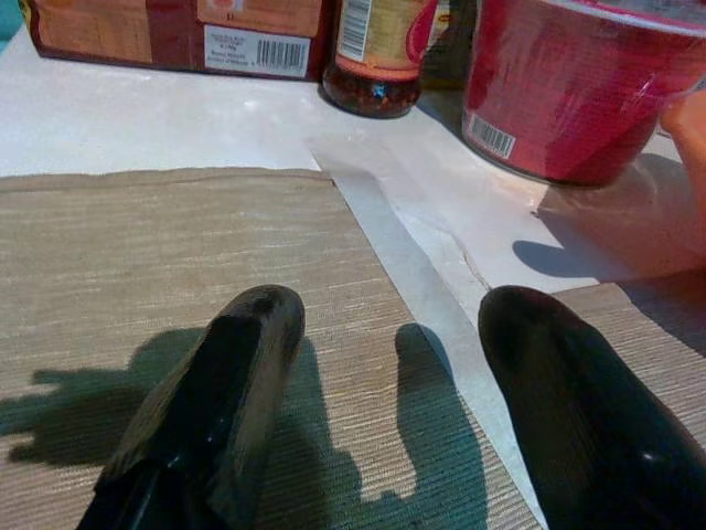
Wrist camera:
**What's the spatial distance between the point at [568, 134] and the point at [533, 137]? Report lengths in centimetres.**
1.8 centimetres

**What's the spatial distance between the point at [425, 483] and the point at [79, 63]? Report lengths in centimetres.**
29.7 centimetres

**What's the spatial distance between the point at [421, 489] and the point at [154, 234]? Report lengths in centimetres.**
12.2 centimetres

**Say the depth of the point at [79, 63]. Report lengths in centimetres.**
26.5 centimetres

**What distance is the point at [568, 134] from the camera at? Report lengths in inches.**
9.4 inches

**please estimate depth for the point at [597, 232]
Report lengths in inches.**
8.7 inches

